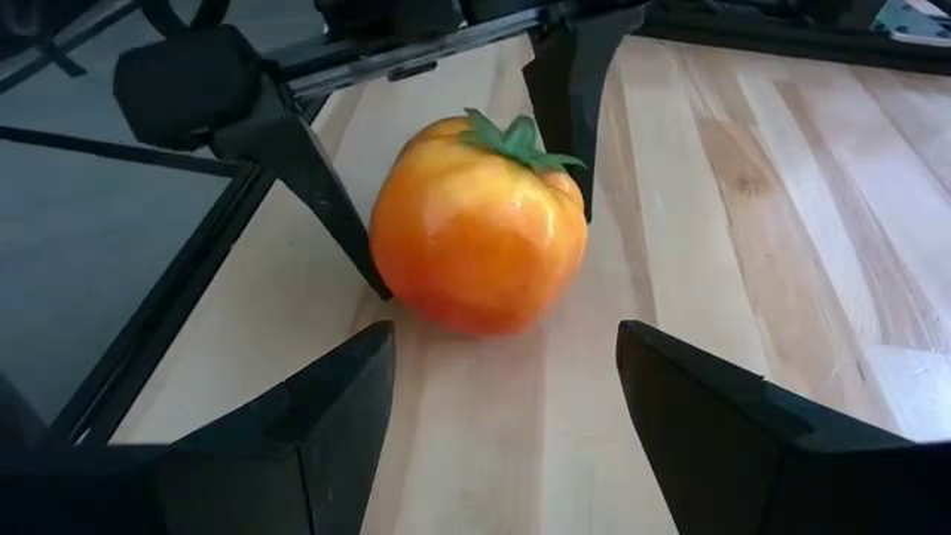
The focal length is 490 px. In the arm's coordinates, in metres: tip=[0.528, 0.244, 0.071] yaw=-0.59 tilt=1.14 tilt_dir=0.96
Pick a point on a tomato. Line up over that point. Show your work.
Tomato: pixel (477, 222)
Going straight down, the gripper lands at: (497, 470)
Gap right in the image ≈ -0.010 m
Gap up in the image ≈ 0.054 m
Image right, in the arm's axes = (cos(yaw), sin(yaw)) = (cos(-0.59), sin(-0.59)) = (0.831, -0.556)
Image up, in the arm's axes = (-sin(yaw), cos(yaw)) = (0.556, 0.831)
Move = gap right × image right + gap up × image up = -0.010 × (0.831, -0.556) + 0.054 × (0.556, 0.831) = (0.022, 0.050) m
Target = tip + move = (0.528, 0.244) + (0.022, 0.050) = (0.550, 0.294) m
Length of the move = √(0.022² + 0.050²) = 0.055 m
Lined up before moving (within 0.02 m)? 0.055 ≥ 0.02, so no
